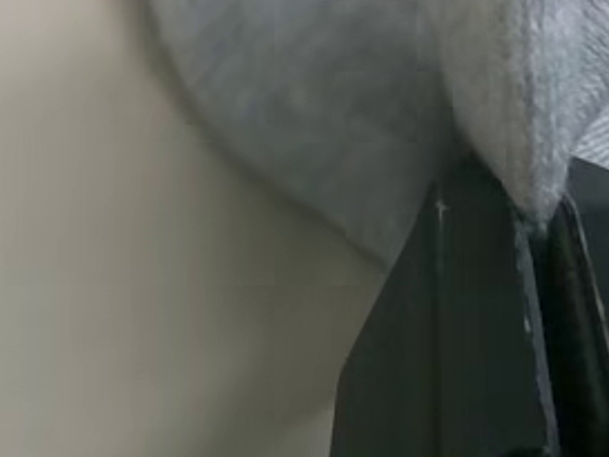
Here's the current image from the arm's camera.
depth of the point at (x=250, y=351)
(in centimetres) Roughly is fine.
About 10 centimeters
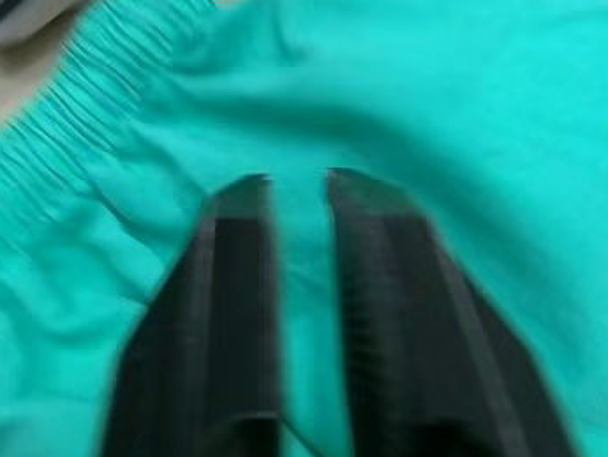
depth of the point at (x=170, y=200)
(in centimetres) Roughly is fine.
About 19 centimeters
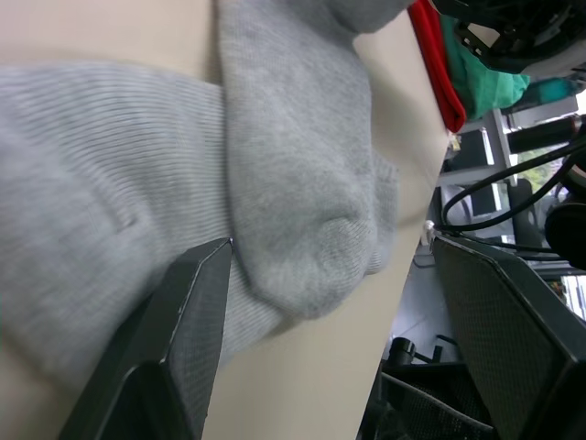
depth of the point at (x=208, y=207)
(in centimetres) Roughly is fine.
About 10 centimeters
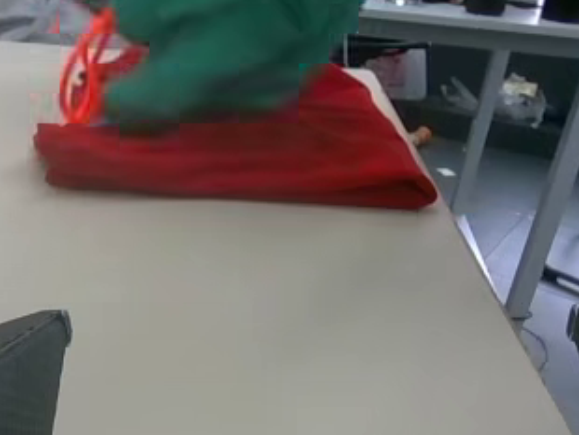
depth of the point at (x=34, y=180)
(in centimetres) Roughly is fine.
About 42 centimeters
